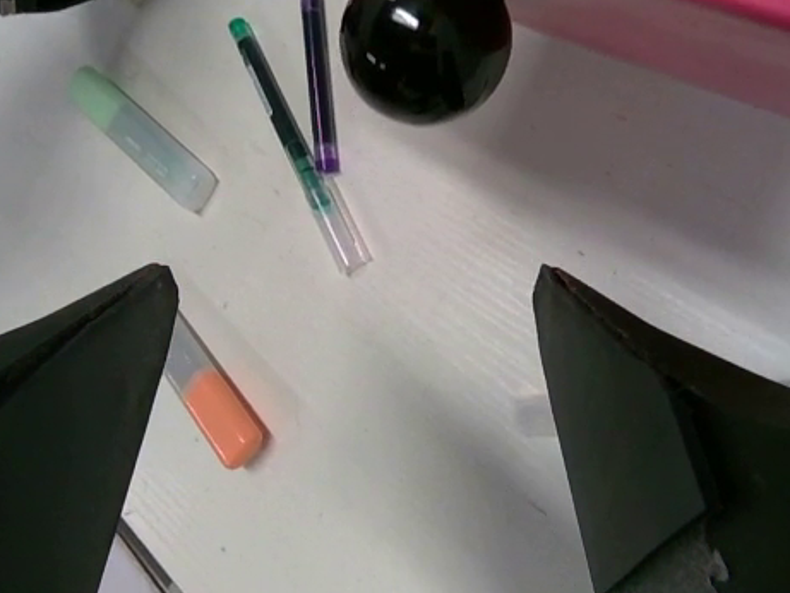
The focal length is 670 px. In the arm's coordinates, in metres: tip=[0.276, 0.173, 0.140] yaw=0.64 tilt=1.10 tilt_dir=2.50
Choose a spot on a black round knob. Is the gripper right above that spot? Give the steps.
Black round knob: at (425, 26)
Going straight down, the gripper lands at: (526, 290)
Gap right in the image ≈ 0.032 m (measured parallel to the ground, though from here the point appears left of the landing spot)
Gap up in the image ≈ 0.043 m
Image right, in the arm's axes = (cos(yaw), sin(yaw)) = (cos(0.64), sin(0.64)) = (0.802, 0.597)
Image up, in the arm's axes = (-sin(yaw), cos(yaw)) = (-0.597, 0.802)
Move = gap right × image right + gap up × image up = 0.032 × (0.802, 0.597) + 0.043 × (-0.597, 0.802) = (0.000, 0.054) m
Goal = tip + move = (0.276, 0.173) + (0.000, 0.054) = (0.276, 0.227) m
Distance to move = √(0.000² + 0.054²) = 0.054 m
Lined up (within 0.02 m)? 0.054 ≥ 0.02, so no
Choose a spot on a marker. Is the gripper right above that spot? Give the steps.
Marker: at (331, 213)
Going straight down, the gripper lands at: (526, 290)
Gap right in the image ≈ -0.087 m
Gap up in the image ≈ 0.034 m
Image right, in the arm's axes = (cos(yaw), sin(yaw)) = (cos(0.64), sin(0.64)) = (0.802, 0.597)
Image up, in the arm's axes = (-sin(yaw), cos(yaw)) = (-0.597, 0.802)
Move = gap right × image right + gap up × image up = -0.087 × (0.802, 0.597) + 0.034 × (-0.597, 0.802) = (-0.090, -0.025) m
Goal = tip + move = (0.276, 0.173) + (-0.090, -0.025) = (0.186, 0.148) m
Distance to move = √((-0.090)² + (-0.025)²) = 0.093 m
Lined up (within 0.02 m)? 0.093 ≥ 0.02, so no
